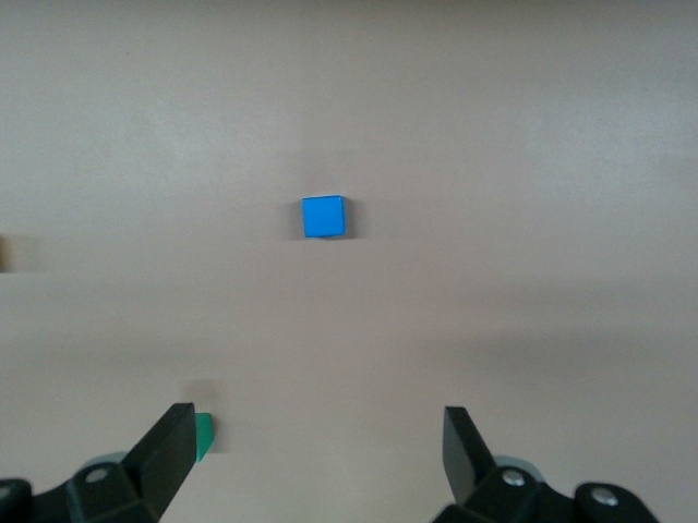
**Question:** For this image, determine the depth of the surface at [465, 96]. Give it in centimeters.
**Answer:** ~54.0 cm

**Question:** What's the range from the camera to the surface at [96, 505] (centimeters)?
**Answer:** ~9.6 cm

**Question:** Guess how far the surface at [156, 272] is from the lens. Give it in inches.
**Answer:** ~23.3 in

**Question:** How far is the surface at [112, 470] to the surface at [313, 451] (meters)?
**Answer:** ~0.561 m

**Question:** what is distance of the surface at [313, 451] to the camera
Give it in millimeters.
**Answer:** ~625 mm

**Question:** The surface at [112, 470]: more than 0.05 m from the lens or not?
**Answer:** yes

